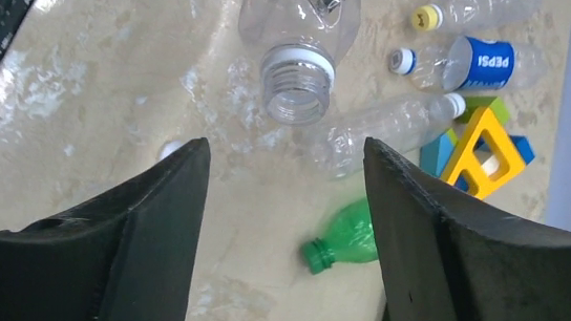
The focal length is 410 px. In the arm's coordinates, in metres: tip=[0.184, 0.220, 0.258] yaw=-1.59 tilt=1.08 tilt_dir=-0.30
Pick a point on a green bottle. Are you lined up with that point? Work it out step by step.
Green bottle: pixel (347, 240)
Spot straight below the gripper: (161, 151)
Gap right in the picture: about 0.174 m
Gap up in the picture: about -0.086 m
Picture right, in the arm's axes = (cos(yaw), sin(yaw)) = (cos(-1.59), sin(-1.59)) = (-0.019, -1.000)
Picture up, in the arm's axes = (-sin(yaw), cos(yaw)) = (1.000, -0.019)
Move = gap right * picture right + gap up * picture up = 0.174 * (-0.019, -1.000) + (-0.086) * (1.000, -0.019) = (-0.089, -0.172) m
New position = tip + move = (0.184, 0.220) + (-0.089, -0.172) = (0.095, 0.048) m
Length of the move = sqrt((-0.089)^2 + (-0.172)^2) = 0.194 m
Lined up (within 0.02 m)? 0.194 >= 0.02, so no
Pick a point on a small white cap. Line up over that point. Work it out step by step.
Small white cap: pixel (457, 101)
Spot straight below the gripper: (161, 151)
Gap right in the picture: about 0.327 m
Gap up in the picture: about 0.060 m
Picture right, in the arm's axes = (cos(yaw), sin(yaw)) = (cos(-1.59), sin(-1.59)) = (-0.019, -1.000)
Picture up, in the arm's axes = (-sin(yaw), cos(yaw)) = (1.000, -0.019)
Move = gap right * picture right + gap up * picture up = 0.327 * (-0.019, -1.000) + 0.060 * (1.000, -0.019) = (0.054, -0.328) m
New position = tip + move = (0.184, 0.220) + (0.054, -0.328) = (0.238, -0.108) m
Length of the move = sqrt(0.054^2 + (-0.328)^2) = 0.332 m
Lined up before moving (within 0.02 m)? 0.332 >= 0.02, so no
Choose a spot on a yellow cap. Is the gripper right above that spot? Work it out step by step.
Yellow cap: pixel (426, 17)
Spot straight below the gripper: (161, 151)
Gap right in the picture: about 0.284 m
Gap up in the picture: about 0.155 m
Picture right, in the arm's axes = (cos(yaw), sin(yaw)) = (cos(-1.59), sin(-1.59)) = (-0.019, -1.000)
Picture up, in the arm's axes = (-sin(yaw), cos(yaw)) = (1.000, -0.019)
Move = gap right * picture right + gap up * picture up = 0.284 * (-0.019, -1.000) + 0.155 * (1.000, -0.019) = (0.150, -0.287) m
New position = tip + move = (0.184, 0.220) + (0.150, -0.287) = (0.334, -0.067) m
Length of the move = sqrt(0.150^2 + (-0.287)^2) = 0.324 m
Lined up (within 0.02 m)? 0.324 >= 0.02, so no
